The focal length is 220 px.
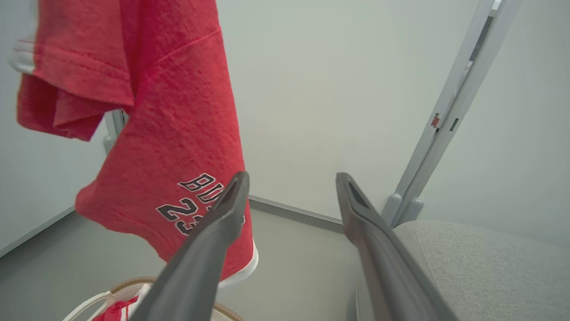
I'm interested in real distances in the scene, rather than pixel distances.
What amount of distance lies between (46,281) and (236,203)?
776 millimetres

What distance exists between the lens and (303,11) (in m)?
0.547

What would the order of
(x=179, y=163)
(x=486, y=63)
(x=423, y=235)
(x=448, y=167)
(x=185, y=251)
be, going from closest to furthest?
(x=185, y=251) → (x=179, y=163) → (x=423, y=235) → (x=486, y=63) → (x=448, y=167)

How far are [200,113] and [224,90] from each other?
0.074 ft

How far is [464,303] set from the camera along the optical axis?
0.908ft

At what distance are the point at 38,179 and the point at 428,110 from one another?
1032 mm

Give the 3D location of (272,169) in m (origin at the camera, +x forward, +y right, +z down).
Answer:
(0.757, -0.041, 0.035)

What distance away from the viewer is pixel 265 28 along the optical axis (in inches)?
22.89

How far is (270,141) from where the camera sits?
717 mm

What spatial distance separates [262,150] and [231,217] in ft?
2.153

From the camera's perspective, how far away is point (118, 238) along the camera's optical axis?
0.658 meters

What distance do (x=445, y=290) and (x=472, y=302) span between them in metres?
0.032

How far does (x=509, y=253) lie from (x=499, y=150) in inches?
14.47

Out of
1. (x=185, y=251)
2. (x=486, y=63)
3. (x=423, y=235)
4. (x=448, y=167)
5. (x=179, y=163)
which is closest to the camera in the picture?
(x=185, y=251)

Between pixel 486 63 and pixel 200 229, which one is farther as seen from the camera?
pixel 486 63

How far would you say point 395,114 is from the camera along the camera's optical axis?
605 mm

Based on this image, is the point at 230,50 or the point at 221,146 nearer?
the point at 221,146

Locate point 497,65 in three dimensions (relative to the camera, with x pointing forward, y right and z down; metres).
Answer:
(0.509, 0.519, -0.229)

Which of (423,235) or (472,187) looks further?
(472,187)

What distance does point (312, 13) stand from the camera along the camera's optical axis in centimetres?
54.5

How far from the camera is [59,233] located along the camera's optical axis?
63.7cm

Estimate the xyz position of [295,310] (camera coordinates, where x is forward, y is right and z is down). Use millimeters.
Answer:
(560, 27, 393)

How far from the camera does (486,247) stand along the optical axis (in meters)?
0.358
